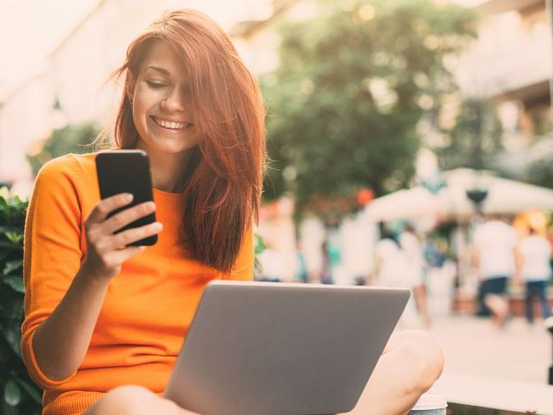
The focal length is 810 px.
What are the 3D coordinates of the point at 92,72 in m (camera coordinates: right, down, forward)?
(-9.43, -6.90, 41.64)

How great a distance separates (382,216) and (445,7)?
7575 millimetres

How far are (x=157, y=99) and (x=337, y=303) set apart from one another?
0.76 m

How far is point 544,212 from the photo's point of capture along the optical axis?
81.5 feet

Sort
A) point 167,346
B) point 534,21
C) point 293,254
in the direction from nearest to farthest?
point 167,346, point 293,254, point 534,21

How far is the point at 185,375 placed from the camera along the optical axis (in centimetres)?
162

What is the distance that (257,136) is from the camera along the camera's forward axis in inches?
88.6

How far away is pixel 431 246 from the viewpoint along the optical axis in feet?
68.7

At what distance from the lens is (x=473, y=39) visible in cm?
2317

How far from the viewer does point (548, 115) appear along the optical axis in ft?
92.3

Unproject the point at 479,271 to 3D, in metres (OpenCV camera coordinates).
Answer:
(3.41, 1.08, 13.53)

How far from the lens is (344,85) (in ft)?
74.0

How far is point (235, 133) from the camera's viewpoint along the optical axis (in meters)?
2.19

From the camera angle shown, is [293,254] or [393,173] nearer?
[293,254]

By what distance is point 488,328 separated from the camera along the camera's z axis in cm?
1341

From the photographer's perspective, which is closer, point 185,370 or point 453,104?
point 185,370

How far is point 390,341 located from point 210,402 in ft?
2.29

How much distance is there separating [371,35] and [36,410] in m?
20.7

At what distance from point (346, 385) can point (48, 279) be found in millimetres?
726

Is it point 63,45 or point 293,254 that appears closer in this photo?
point 293,254

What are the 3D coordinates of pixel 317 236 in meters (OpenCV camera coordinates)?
(1.88, 1.36, 37.31)

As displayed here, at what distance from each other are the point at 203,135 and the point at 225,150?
0.08 meters

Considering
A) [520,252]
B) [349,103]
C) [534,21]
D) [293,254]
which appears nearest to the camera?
[520,252]
